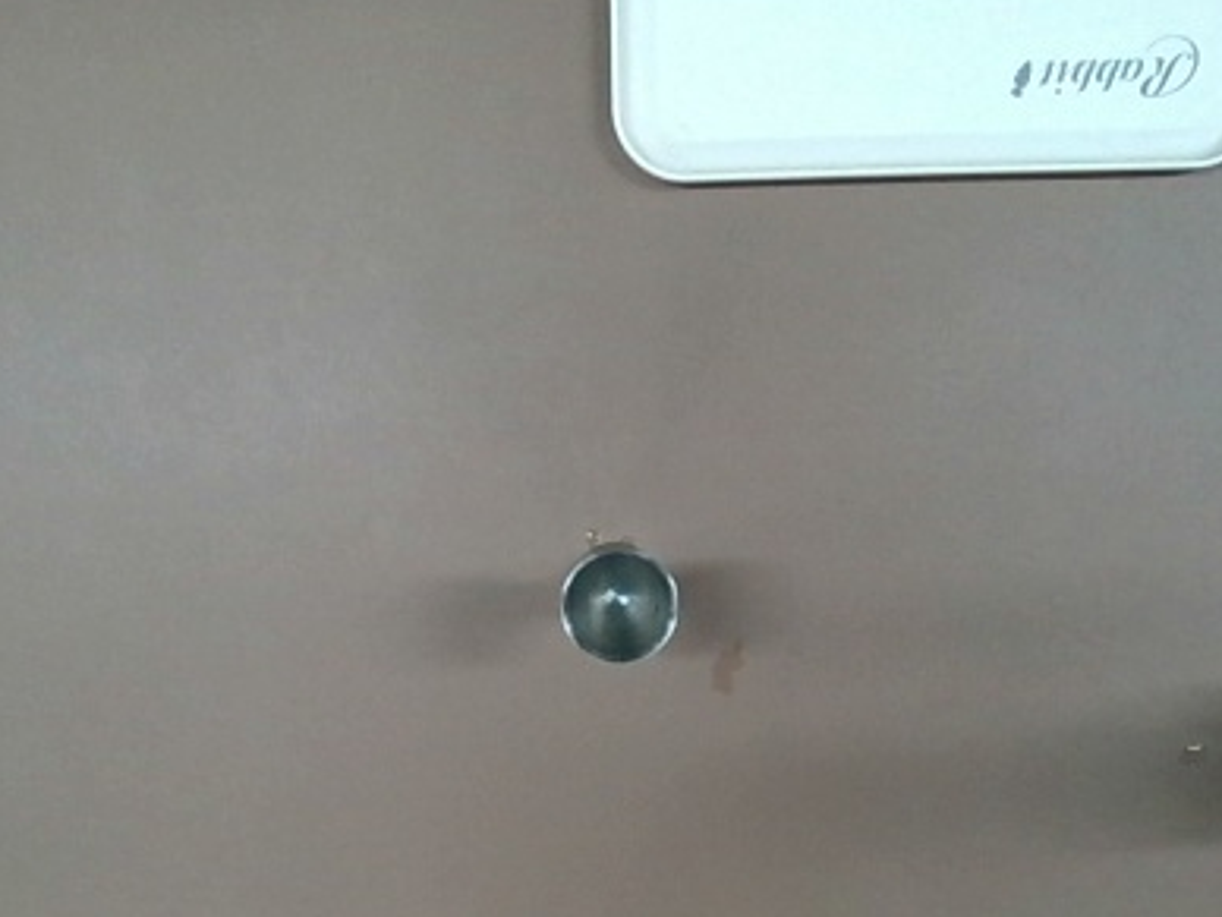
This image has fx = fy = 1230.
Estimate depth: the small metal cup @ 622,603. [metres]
0.552 metres
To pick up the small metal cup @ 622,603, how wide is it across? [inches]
2.3 inches
